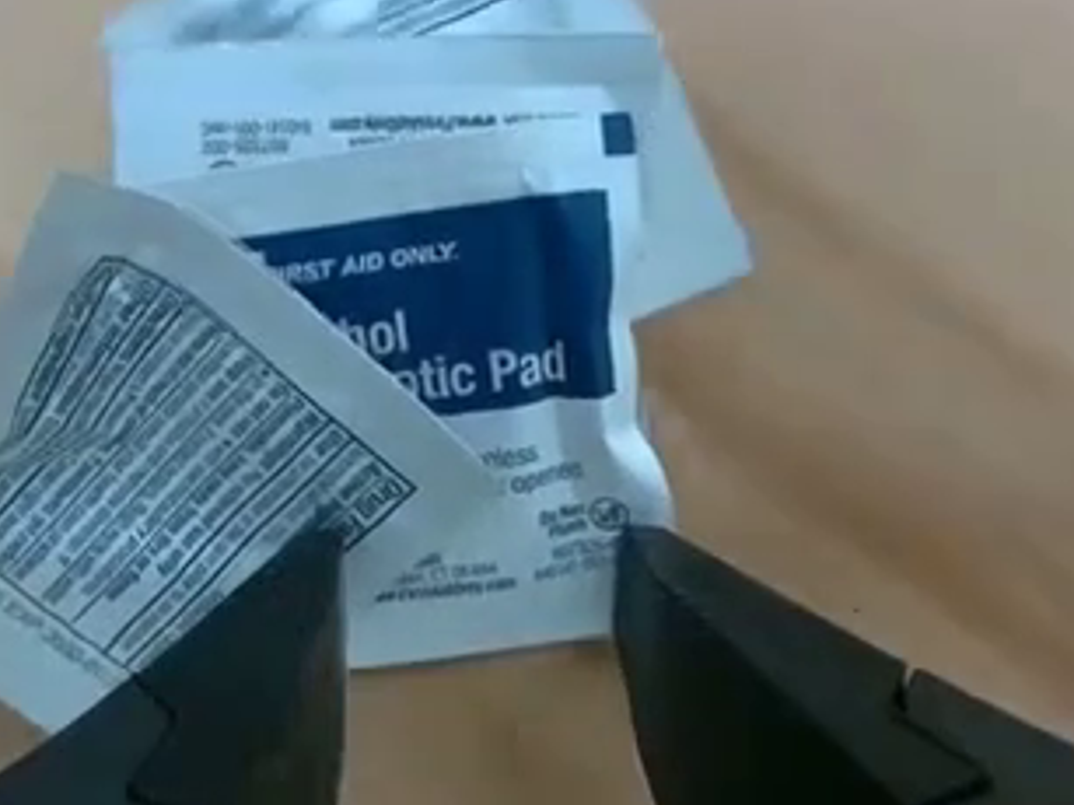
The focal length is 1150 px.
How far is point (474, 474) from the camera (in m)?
0.109
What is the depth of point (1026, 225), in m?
0.105
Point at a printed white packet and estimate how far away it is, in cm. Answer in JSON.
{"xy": [183, 425], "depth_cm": 10.8}
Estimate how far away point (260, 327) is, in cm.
10.6
